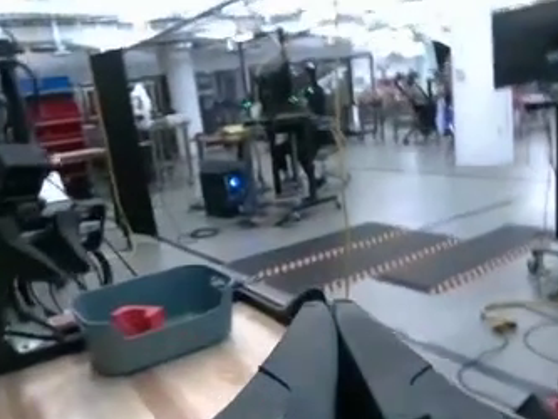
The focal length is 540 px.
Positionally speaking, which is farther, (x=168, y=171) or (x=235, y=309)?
(x=168, y=171)

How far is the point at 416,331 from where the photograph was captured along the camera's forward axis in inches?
110.73

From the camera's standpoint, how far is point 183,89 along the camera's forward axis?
608.9 cm

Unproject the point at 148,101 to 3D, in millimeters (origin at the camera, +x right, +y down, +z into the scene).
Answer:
(-1458, -1194, 6058)

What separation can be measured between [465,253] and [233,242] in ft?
6.742

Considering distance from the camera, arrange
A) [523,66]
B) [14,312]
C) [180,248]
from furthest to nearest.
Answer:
1. [180,248]
2. [523,66]
3. [14,312]

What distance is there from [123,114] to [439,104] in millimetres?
3542

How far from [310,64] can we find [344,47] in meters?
0.548

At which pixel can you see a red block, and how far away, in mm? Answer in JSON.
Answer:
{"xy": [136, 319], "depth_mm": 703}

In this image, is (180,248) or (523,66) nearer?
(523,66)

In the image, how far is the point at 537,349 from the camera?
2.480 m

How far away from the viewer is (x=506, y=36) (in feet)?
10.807

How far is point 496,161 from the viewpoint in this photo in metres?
6.114

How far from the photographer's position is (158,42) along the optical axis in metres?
5.966

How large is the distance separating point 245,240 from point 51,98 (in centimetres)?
248.0

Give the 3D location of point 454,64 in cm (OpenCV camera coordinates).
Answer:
(190.9, -157.1, 601.5)

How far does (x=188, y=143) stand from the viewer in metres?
6.158

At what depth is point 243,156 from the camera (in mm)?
5907
